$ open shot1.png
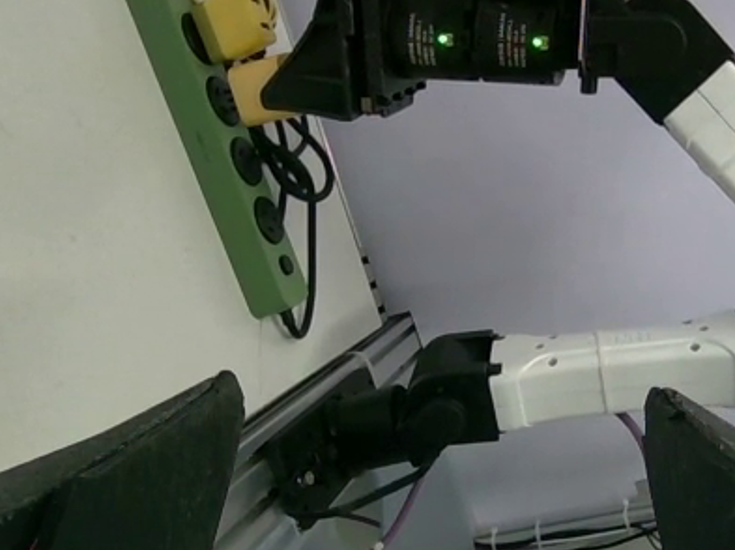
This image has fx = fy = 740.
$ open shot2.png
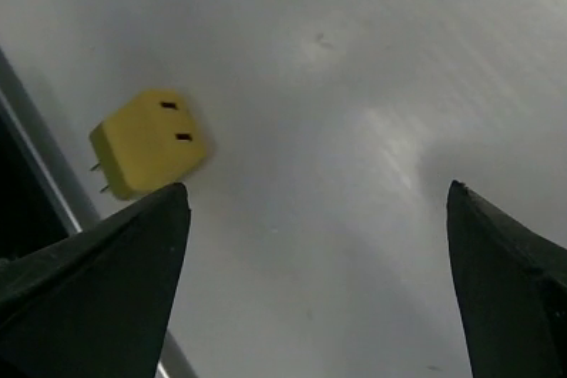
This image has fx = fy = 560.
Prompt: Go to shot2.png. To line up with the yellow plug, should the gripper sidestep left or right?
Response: left

